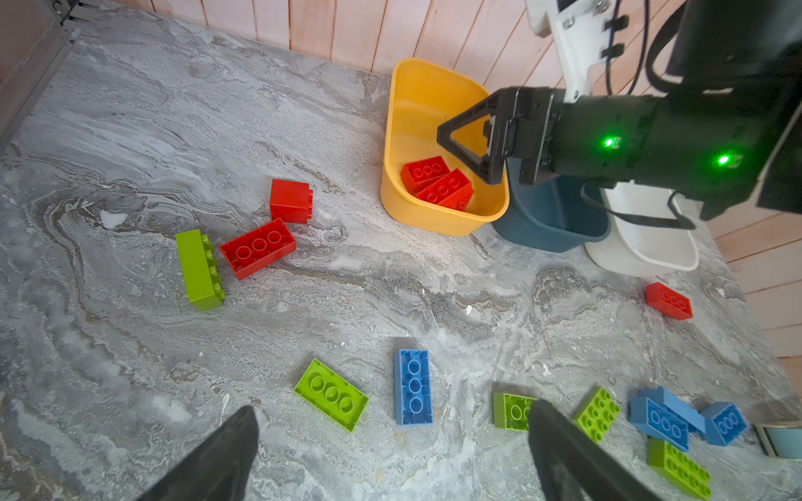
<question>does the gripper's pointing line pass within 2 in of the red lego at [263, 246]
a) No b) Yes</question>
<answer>a) No</answer>
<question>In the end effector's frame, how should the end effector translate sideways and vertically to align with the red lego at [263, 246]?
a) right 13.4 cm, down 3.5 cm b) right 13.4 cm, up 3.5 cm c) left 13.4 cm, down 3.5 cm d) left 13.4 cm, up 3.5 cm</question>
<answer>c) left 13.4 cm, down 3.5 cm</answer>
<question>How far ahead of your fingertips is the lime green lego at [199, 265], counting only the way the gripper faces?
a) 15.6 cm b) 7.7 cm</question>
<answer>a) 15.6 cm</answer>
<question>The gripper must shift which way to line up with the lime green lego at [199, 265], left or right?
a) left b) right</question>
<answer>a) left</answer>
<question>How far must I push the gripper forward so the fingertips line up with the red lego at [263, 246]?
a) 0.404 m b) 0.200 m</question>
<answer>b) 0.200 m</answer>
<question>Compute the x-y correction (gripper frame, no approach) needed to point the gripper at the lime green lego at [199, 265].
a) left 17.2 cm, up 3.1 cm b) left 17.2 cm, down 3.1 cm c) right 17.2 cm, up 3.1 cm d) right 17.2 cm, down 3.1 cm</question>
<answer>b) left 17.2 cm, down 3.1 cm</answer>
